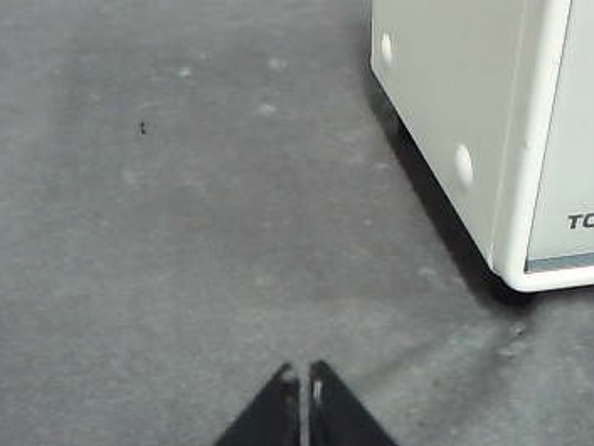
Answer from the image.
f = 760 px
Q1. how about the spot at (381, 406), is it farther than 20cm from the camera
A1. Yes

Q2. Check if the spot at (105, 91) is closer to camera than the spot at (537, 170).
A2. No

Q3. So how far away from us is the spot at (12, 386) in this picture?
A3. Approx. 28.6cm

Q4. does the spot at (350, 413) sit further than 7cm away from the lens
A4. Yes

Q5. distance from camera to the spot at (2, 268)?
A5. Approx. 34.6cm

Q6. What's the camera's distance to the spot at (438, 254)?
A6. Approx. 34.5cm

